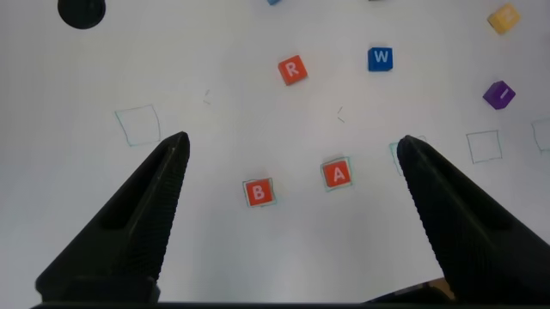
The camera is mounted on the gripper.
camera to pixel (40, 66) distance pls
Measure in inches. Roughly 13.9 in.
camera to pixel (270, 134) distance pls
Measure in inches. Roughly 15.0 in.
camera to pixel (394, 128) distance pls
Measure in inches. Roughly 15.8 in.
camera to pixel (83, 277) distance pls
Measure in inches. Roughly 2.5 in.
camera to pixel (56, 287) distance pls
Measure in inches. Roughly 2.4 in.
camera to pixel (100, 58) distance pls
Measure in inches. Roughly 14.2 in.
